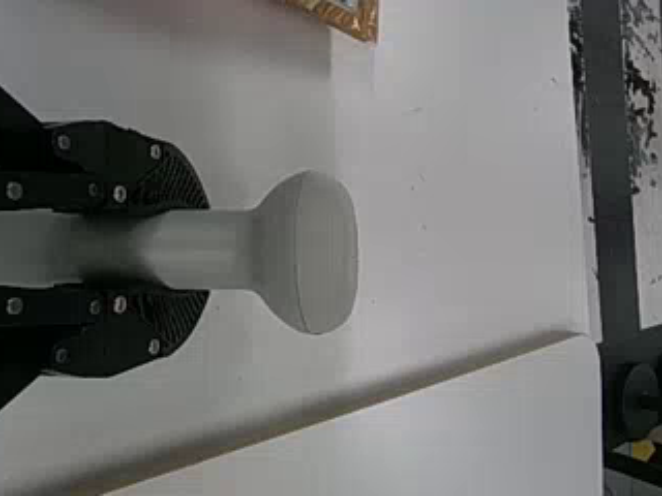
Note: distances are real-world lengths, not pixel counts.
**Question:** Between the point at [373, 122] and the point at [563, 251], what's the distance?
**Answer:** 9.5 inches.

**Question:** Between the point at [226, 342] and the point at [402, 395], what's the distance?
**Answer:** 4.8 inches.

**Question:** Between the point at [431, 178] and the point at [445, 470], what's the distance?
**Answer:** 8.4 inches.

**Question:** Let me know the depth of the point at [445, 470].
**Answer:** 12.5 inches.

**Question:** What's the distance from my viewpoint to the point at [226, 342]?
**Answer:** 10.2 inches.

